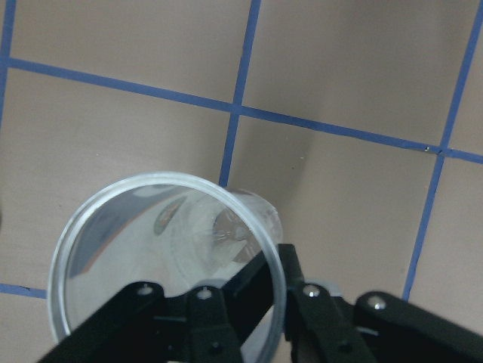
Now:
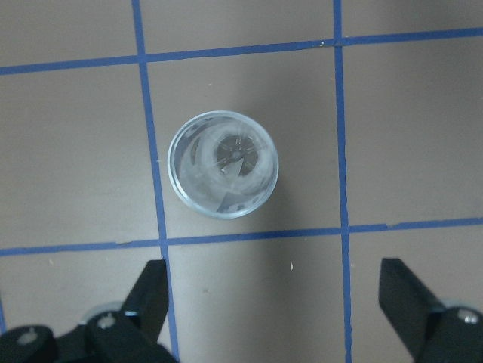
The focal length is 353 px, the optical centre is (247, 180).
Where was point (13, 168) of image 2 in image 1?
[41, 191]
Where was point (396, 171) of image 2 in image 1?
[458, 294]
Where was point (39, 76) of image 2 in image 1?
[108, 94]
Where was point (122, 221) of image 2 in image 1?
hidden
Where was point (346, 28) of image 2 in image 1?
[453, 140]
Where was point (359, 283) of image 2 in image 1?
out of view
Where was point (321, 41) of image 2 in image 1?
[427, 146]
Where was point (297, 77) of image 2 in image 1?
[392, 176]
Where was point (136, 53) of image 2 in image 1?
[230, 102]
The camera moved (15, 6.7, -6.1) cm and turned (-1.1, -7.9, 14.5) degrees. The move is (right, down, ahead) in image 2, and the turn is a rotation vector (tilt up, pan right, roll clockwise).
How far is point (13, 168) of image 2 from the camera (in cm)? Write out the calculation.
In image 1: (41, 191)
Lens distortion: small
With the camera's turn undone = (41, 191) rotated by (1.1, 7.9, -14.5) degrees = (109, 226)
Parallax in x = 109 - 13 = 96 px
Pixels from centre = 109 - 247 = -138 px
Depth = (focal length · move right - pixels from centre · move ahead) / parallax = (353 · 15 - (-138) · (-6.1)) / 96 = (5295 - 841.8) / 96 = 4453.2 / 96 = 46.4 cm
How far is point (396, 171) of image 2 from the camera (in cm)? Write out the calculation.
In image 1: (458, 294)
Lens distortion: small
With the camera's turn undone = (458, 294) rotated by (1.1, 7.9, -14.5) degrees = (553, 230)
Parallax in x = 553 - 396 = 157 px
Pixels from centre = 553 - 247 = 306 px
Depth = (focal length · move right - pixels from centre · move ahead) / parallax = (353 · 15 - 306 · (-6.1)) / 157 = (5295 - (-1866.6)) / 157 = 7161.6 / 157 = 45.6 cm
